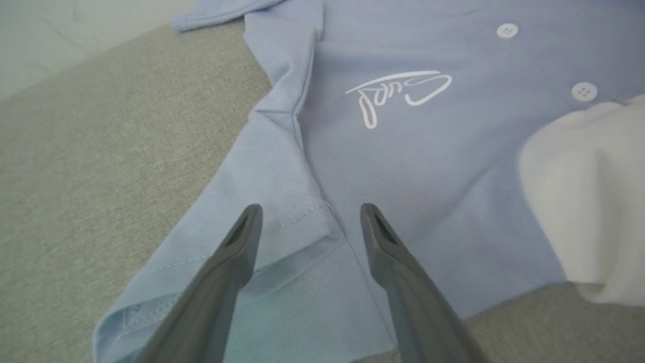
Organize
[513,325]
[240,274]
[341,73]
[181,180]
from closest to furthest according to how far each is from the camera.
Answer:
[240,274], [513,325], [181,180], [341,73]

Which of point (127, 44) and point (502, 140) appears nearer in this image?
point (502, 140)

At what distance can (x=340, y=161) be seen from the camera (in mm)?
136

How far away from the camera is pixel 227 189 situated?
12.9cm

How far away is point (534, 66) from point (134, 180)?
10.25 inches

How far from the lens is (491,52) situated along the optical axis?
0.162m

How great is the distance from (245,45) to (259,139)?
12.2cm

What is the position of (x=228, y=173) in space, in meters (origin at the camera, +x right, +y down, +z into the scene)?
(-0.049, -0.002, 0.133)

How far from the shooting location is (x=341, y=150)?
0.139 m

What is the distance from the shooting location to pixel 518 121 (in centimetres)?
13.2

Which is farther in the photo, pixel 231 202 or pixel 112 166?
pixel 112 166

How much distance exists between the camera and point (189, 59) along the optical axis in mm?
210

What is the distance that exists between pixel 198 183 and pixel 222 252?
0.079 meters

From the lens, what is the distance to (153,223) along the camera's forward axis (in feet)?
0.443

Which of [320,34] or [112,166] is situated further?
[320,34]

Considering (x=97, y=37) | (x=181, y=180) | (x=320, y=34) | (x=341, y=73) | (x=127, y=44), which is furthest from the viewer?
(x=97, y=37)

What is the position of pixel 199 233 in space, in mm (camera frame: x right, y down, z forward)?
(-59, 28, 121)

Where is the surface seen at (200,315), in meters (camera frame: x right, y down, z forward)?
(-0.029, 0.034, 0.060)

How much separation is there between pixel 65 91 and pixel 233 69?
0.170 m

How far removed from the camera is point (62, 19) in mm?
314

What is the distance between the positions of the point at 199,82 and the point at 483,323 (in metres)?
0.229

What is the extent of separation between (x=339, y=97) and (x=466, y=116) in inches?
2.97

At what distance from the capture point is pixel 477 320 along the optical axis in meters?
0.109
